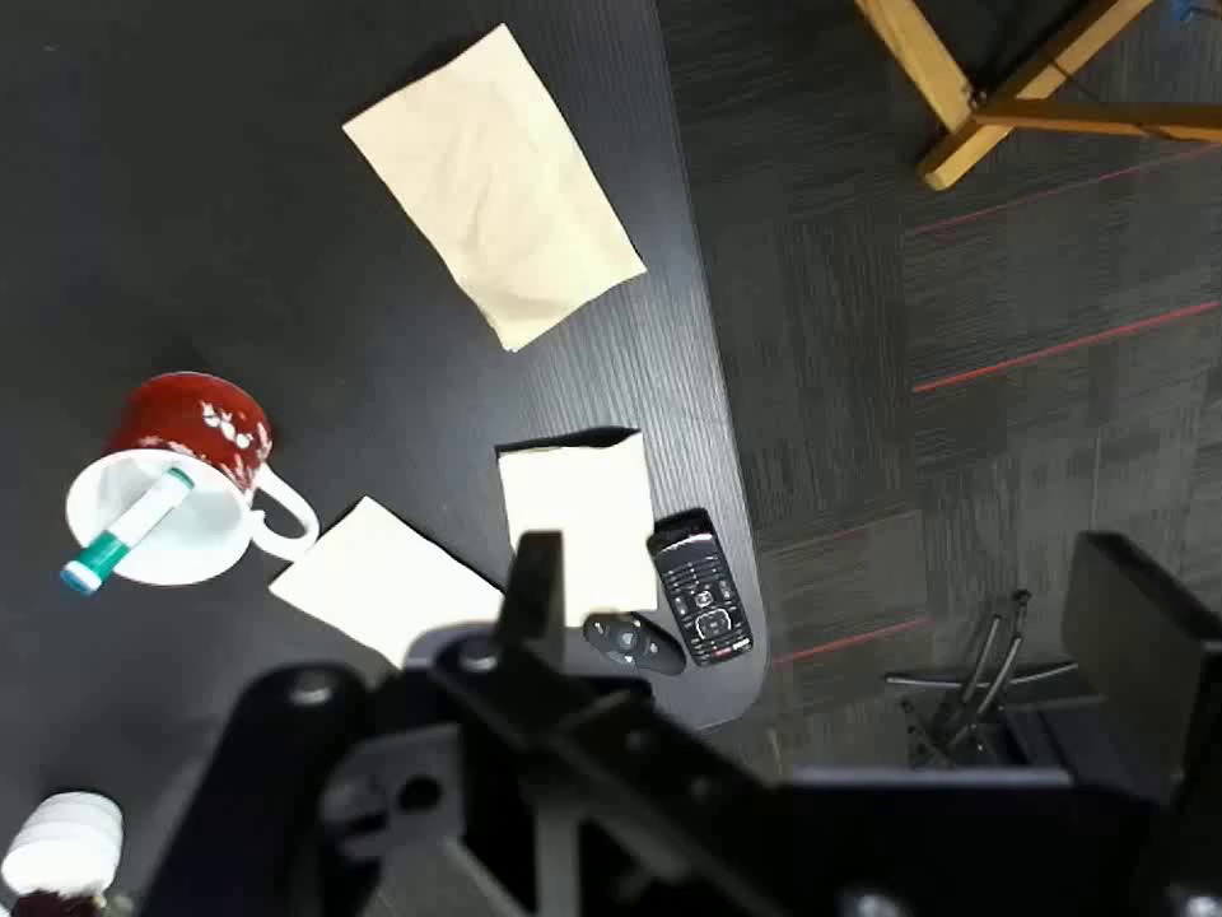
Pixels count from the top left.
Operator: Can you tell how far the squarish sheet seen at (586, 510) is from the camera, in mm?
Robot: Roughly 698 millimetres from the viewpoint.
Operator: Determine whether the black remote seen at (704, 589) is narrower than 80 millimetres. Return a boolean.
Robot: true
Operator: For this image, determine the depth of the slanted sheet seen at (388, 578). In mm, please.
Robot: It's about 698 millimetres away.
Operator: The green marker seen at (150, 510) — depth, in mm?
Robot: I'd estimate 543 millimetres.
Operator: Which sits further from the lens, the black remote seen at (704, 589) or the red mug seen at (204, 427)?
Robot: That would be the black remote.
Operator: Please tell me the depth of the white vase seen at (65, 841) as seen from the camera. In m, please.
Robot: 0.707 metres from the camera.
